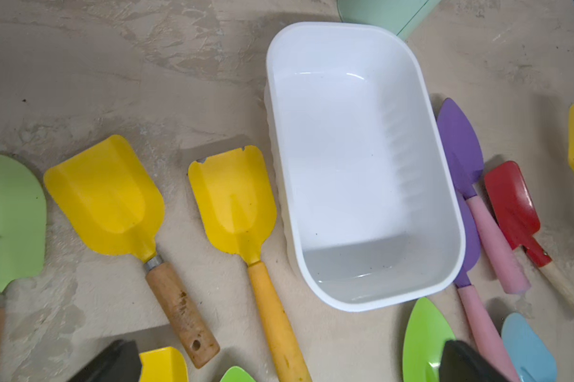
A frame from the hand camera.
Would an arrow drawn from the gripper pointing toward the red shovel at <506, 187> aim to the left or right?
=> right
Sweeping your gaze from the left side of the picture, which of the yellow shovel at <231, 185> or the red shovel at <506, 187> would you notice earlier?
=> the yellow shovel
